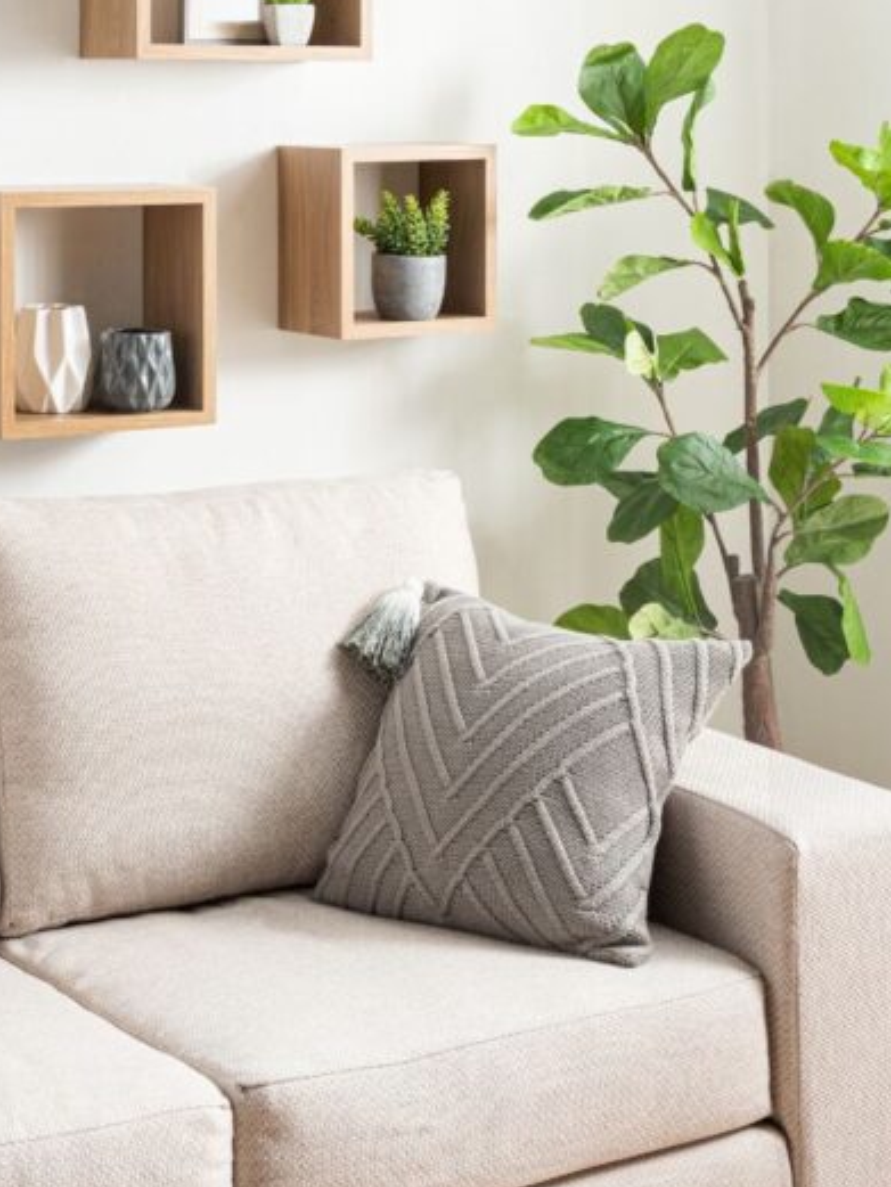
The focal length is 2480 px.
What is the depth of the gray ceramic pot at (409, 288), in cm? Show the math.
Opposite edges: (371, 288), (446, 288)
Actual span: about 10.1 cm
Span in pixels = 446 - 371 = 75 px
Distance = focal length * actual span / span in pixels = 2480 * 10.1 / 75 = 334.0 cm
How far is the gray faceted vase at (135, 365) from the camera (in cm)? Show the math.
Opposite edges: (135, 327), (135, 415)
Actual span: about 11.1 cm
Span in pixels = 415 - 327 = 88 px
Distance = focal length * actual span / span in pixels = 2480 * 11.1 / 88 = 312.8 cm
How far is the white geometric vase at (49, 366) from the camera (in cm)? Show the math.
Opposite edges: (53, 302), (53, 416)
Actual span: about 14.2 cm
Span in pixels = 416 - 302 = 114 px
Distance = focal length * actual span / span in pixels = 2480 * 14.2 / 114 = 308.9 cm
